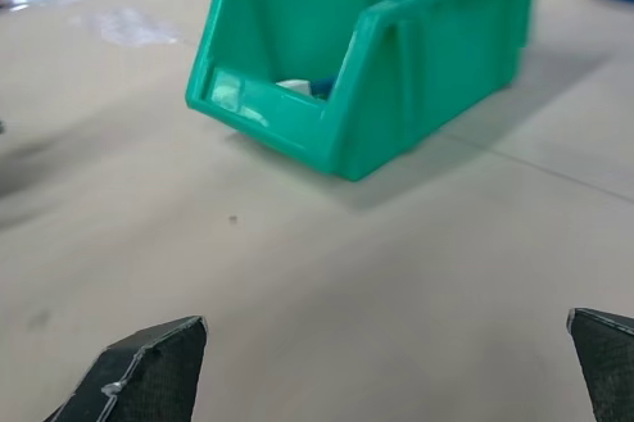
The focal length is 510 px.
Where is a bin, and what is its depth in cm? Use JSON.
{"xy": [362, 68], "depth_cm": 19.9}
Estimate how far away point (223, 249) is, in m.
0.217
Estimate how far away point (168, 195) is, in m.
0.254
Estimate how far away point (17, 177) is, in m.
0.288
